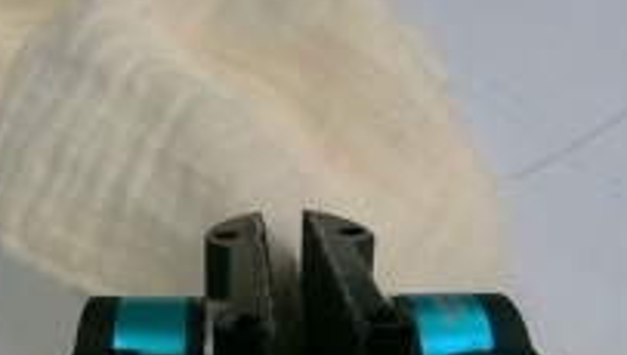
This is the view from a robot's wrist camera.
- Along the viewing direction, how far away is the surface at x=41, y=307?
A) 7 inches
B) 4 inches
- A) 7 inches
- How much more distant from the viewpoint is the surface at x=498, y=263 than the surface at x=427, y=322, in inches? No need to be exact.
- 4 inches.
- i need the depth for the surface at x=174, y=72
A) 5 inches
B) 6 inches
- B) 6 inches
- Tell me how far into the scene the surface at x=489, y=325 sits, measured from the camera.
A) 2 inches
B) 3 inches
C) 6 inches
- B) 3 inches
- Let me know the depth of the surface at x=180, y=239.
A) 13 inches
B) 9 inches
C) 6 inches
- C) 6 inches
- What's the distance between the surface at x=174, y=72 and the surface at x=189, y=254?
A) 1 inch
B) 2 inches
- B) 2 inches
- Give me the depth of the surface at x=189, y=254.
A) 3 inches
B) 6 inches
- B) 6 inches
